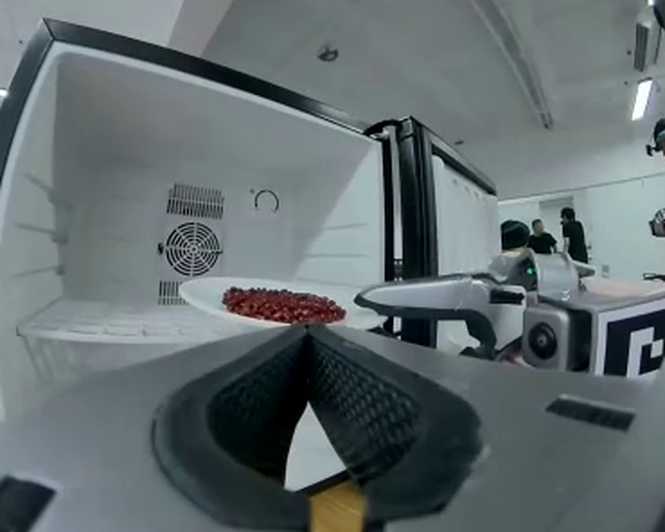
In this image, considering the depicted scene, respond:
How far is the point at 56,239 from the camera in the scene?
0.214m

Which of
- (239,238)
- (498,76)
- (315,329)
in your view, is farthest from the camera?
(498,76)

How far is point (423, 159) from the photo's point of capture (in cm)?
30.7

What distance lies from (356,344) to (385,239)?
0.848 ft

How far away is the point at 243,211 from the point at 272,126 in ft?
0.620

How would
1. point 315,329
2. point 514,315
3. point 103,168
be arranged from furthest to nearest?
point 103,168 > point 514,315 > point 315,329

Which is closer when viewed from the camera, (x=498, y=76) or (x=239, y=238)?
(x=239, y=238)

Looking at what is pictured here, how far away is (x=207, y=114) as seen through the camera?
0.755ft

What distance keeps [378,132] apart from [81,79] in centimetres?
33.8

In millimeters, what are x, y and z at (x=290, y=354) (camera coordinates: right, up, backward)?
(-15, -34, -102)

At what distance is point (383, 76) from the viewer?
3036mm

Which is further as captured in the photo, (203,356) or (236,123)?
(236,123)

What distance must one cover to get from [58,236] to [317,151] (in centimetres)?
34.1

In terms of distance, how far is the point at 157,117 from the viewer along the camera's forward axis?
0.221 metres

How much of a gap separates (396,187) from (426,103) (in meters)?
4.258

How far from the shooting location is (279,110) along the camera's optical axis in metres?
0.236

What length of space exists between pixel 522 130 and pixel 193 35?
18.348 ft

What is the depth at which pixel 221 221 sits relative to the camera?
40.5 cm

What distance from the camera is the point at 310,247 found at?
1.432 feet

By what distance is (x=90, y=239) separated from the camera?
0.932ft

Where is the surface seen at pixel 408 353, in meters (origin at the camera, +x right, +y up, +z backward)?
(0.026, -0.030, -0.093)

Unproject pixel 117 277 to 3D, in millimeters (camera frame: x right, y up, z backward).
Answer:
(-292, -31, -314)

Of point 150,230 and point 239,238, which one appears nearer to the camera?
point 150,230
